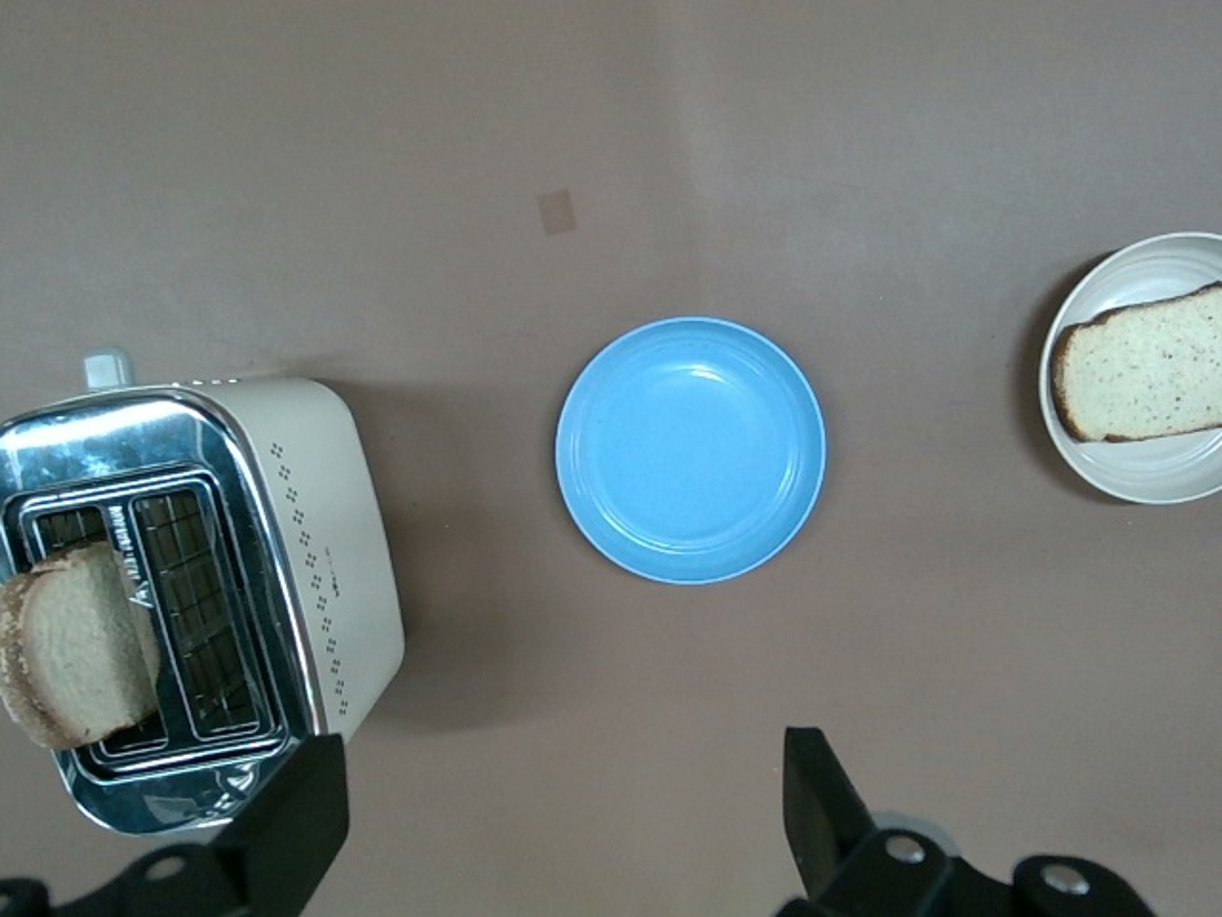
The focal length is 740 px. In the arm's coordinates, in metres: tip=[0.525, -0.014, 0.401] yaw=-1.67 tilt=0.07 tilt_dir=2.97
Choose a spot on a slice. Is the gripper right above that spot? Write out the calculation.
Slice: pixel (79, 648)
Going straight down, the gripper lands at: (606, 463)
Error right in the picture ≈ -0.271 m
Error up in the picture ≈ -0.061 m
Picture right, in the arm's axes = (cos(yaw), sin(yaw)) = (cos(-1.67), sin(-1.67)) = (-0.099, -0.995)
Picture up, in the arm's axes = (-sin(yaw), cos(yaw)) = (0.995, -0.099)
Move = error right × picture right + error up × picture up = -0.271 × (-0.099, -0.995) + (-0.061) × (0.995, -0.099) = (-0.034, 0.276) m
Goal = tip + move = (0.525, -0.014) + (-0.034, 0.276) = (0.491, 0.262) m
Length of the move = √((-0.034)² + 0.276²) = 0.278 m
Lined up (within 0.02 m)? 0.278 ≥ 0.02, so no
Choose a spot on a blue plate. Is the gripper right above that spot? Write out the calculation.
Blue plate: pixel (690, 438)
Going straight down, the gripper lands at: (606, 463)
Error right in the picture ≈ 0.063 m
Error up in the picture ≈ 0.018 m
Picture right, in the arm's axes = (cos(yaw), sin(yaw)) = (cos(-1.67), sin(-1.67)) = (-0.099, -0.995)
Picture up, in the arm's axes = (-sin(yaw), cos(yaw)) = (0.995, -0.099)
Move = error right × picture right + error up × picture up = 0.063 × (-0.099, -0.995) + 0.018 × (0.995, -0.099) = (0.012, -0.064) m
Goal = tip + move = (0.525, -0.014) + (0.012, -0.064) = (0.537, -0.078) m
Length of the move = √(0.012² + (-0.064)²) = 0.065 m
Lined up (within 0.02 m)? 0.065 ≥ 0.02, so no
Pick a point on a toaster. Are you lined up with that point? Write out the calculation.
Toaster: pixel (226, 488)
Going straight down, the gripper lands at: (606, 463)
Error right in the picture ≈ -0.196 m
Error up in the picture ≈ 0.019 m (as if seen from straight overhead; perspective puts the point's pixel below the landing spot)
Picture right, in the arm's axes = (cos(yaw), sin(yaw)) = (cos(-1.67), sin(-1.67)) = (-0.099, -0.995)
Picture up, in the arm's axes = (-sin(yaw), cos(yaw)) = (0.995, -0.099)
Move = error right × picture right + error up × picture up = -0.196 × (-0.099, -0.995) + 0.019 × (0.995, -0.099) = (0.038, 0.193) m
Goal = tip + move = (0.525, -0.014) + (0.038, 0.193) = (0.563, 0.179) m
Length of the move = √(0.038² + 0.193²) = 0.197 m
Lined up (within 0.02 m)? 0.197 ≥ 0.02, so no
